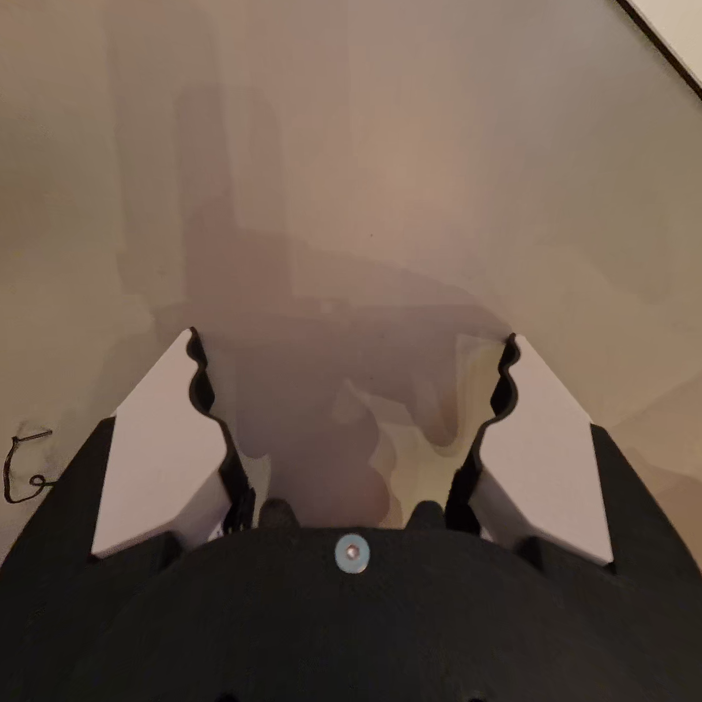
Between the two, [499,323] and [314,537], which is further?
[499,323]

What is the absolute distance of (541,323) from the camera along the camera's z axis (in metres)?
0.142

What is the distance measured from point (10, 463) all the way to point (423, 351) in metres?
0.203

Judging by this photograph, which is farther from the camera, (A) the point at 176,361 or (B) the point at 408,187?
(B) the point at 408,187

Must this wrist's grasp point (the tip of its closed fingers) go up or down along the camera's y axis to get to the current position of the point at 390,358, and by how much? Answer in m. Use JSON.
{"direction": "down", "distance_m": 0.019}

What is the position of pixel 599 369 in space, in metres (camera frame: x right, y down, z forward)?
(0.119, 0.009, 0.142)

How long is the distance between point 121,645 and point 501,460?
7.4cm

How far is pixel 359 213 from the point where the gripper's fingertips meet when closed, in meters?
0.053

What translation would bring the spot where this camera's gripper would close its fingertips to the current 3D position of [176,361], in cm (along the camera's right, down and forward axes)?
(-6.0, 1.8, -5.2)

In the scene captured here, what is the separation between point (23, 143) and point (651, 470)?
13.45 inches

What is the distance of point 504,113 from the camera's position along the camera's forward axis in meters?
0.145

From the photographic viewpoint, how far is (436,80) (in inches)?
5.73

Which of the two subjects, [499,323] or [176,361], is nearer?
[176,361]

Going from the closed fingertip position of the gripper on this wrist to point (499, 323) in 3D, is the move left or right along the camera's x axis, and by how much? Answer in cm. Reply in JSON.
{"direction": "right", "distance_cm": 7.2}

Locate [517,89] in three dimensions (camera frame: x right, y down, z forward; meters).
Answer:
(0.082, -0.129, 0.145)

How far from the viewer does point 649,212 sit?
0.144 m

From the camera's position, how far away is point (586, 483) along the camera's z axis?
2.57 inches

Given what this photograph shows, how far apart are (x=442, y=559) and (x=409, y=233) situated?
13.3 centimetres

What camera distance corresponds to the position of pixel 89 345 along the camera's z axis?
0.142m

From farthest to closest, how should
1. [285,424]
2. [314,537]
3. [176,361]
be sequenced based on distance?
[285,424]
[176,361]
[314,537]

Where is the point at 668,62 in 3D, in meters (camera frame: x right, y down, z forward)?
(0.157, -0.142, 0.145)

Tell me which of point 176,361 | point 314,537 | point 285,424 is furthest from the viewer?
point 285,424

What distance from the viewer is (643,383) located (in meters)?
0.141

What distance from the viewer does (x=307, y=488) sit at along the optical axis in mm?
140

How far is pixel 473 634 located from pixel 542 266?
0.151 meters

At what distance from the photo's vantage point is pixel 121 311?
142 mm
